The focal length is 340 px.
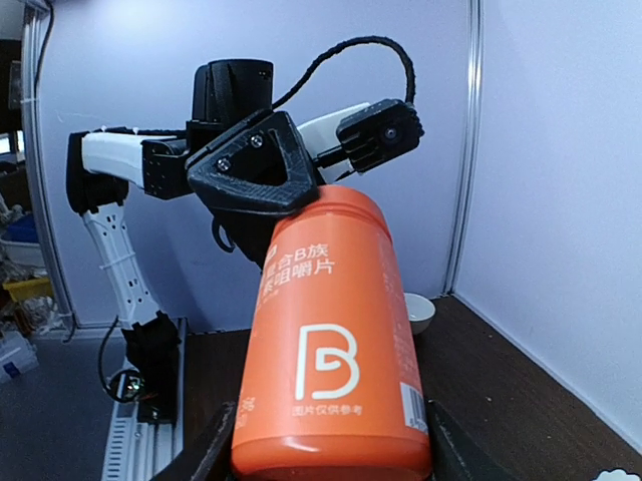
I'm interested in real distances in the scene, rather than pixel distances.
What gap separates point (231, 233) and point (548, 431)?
1.984ft

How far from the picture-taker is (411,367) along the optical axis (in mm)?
85

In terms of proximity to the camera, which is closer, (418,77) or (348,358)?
(348,358)

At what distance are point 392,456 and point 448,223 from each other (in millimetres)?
903

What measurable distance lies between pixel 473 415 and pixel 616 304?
1.109ft

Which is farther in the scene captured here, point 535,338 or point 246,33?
point 535,338

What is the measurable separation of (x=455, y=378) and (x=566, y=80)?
64.4 cm

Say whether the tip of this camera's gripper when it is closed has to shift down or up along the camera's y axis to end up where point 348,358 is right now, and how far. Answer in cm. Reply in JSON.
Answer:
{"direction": "up", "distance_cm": 2.6}

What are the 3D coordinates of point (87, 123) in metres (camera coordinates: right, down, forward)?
(-0.473, -0.227, 0.536)

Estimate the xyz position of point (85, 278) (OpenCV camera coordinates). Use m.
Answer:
(-0.539, 0.090, 0.631)

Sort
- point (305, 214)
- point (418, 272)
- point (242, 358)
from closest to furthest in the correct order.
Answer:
point (305, 214) < point (242, 358) < point (418, 272)

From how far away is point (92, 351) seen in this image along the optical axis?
586 millimetres

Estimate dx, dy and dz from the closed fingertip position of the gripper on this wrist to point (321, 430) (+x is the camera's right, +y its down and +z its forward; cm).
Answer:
(-0.3, -1.4, -2.8)

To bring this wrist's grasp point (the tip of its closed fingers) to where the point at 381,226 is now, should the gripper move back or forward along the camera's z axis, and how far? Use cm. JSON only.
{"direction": "forward", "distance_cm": 3.7}

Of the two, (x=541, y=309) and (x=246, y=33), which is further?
(x=541, y=309)

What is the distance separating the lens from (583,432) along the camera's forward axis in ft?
1.357

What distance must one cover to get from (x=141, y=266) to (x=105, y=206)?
0.269 meters

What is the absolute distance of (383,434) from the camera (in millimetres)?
64

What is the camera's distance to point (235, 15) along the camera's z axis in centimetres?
56.0

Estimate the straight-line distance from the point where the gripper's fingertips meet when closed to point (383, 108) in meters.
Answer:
0.176

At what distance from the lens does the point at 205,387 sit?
1.809ft

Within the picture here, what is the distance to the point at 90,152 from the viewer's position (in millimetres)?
368

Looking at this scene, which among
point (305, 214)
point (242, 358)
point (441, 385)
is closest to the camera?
point (305, 214)

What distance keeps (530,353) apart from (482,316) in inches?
6.67

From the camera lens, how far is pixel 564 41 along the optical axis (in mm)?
499

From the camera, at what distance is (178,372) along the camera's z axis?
0.576m

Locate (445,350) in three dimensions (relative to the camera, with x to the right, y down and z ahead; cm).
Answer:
(25.9, 24.2, 67.6)
